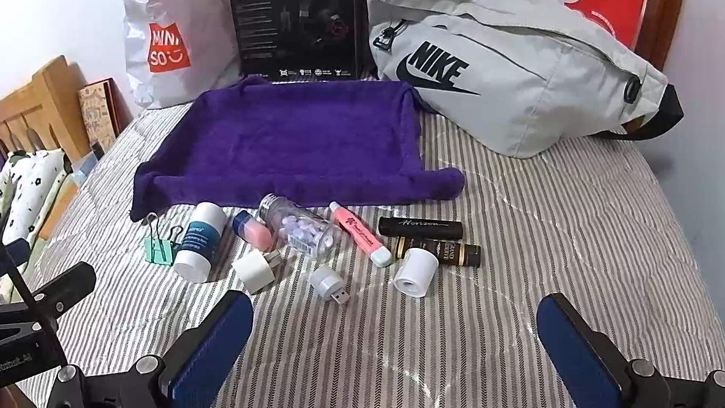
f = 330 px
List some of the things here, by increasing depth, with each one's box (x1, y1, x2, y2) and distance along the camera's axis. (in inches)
white tape roll: [392, 248, 439, 298], 10.5 in
green binder clip: [143, 213, 183, 266], 11.1 in
clear plastic bottle: [258, 194, 339, 263], 11.4 in
pink tube: [330, 202, 394, 267], 11.6 in
black lipstick tube: [395, 237, 481, 267], 11.7 in
black lipstick tube: [378, 216, 463, 240], 12.4 in
purple towel: [130, 77, 465, 221], 16.3 in

